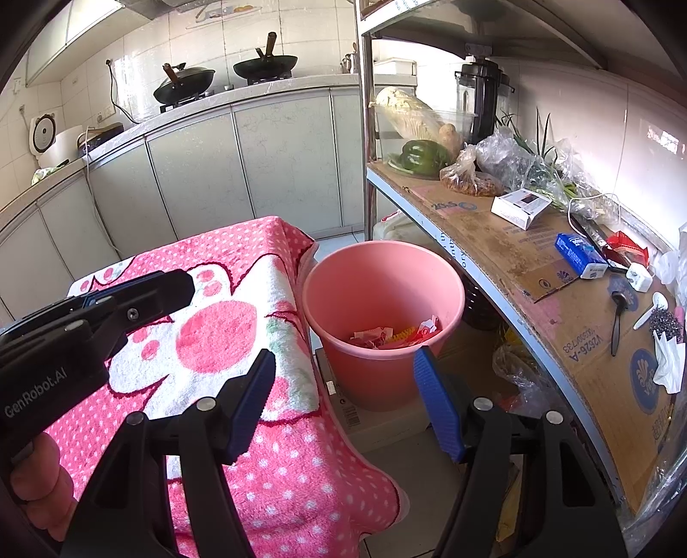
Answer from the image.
**Along the viewing direction, how far away is the metal shelf seen at column 486, row 287? Tell me briefly.**
Somewhere near 30.0 cm.

**camera-to-point at column 460, row 109 minus camera-to-point at column 170, row 390? Tell me briefly.**
Looks like 29.5 cm.

**Quick sanity check: the cardboard box seen at column 378, row 421 more than 26 cm out from the camera?**
yes

**Along the viewing direction, how far away is the pink bucket seen at column 386, row 274? Tell me briefly.**
46.4 cm, roughly.

**Estimate depth: the point at column 276, row 168. Tell me briefly.**
Estimated at 100.4 cm.

